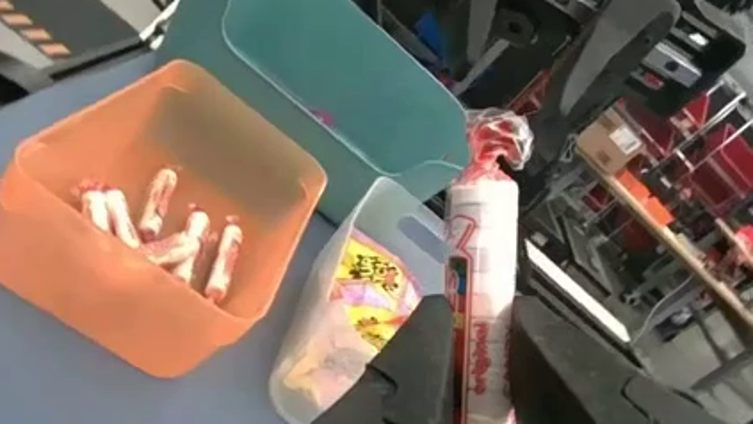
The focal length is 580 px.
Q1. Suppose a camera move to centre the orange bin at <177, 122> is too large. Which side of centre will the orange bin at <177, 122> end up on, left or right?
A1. Right

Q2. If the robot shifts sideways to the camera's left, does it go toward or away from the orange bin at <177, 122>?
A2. Toward

